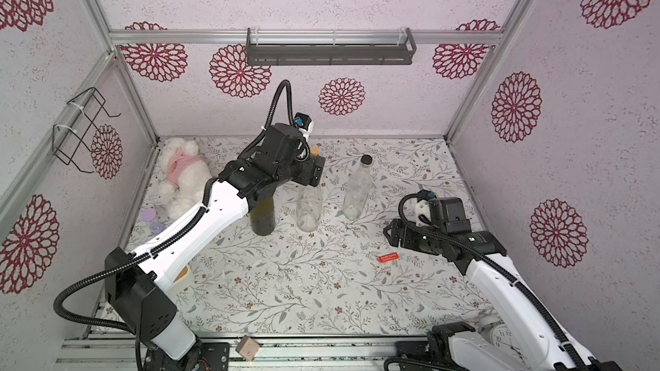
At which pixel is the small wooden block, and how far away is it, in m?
(248, 348), 0.754 m
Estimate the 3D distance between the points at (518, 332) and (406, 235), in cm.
28.2
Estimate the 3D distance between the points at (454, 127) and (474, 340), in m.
0.83
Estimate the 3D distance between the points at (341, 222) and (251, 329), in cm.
40.8
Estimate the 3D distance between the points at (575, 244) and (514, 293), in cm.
42.7
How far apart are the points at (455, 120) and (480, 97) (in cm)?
13.0
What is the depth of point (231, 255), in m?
0.93
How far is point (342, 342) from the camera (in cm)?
78.6
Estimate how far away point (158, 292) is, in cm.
41.7
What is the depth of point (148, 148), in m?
1.26
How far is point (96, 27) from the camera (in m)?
0.90
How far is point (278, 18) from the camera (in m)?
0.92
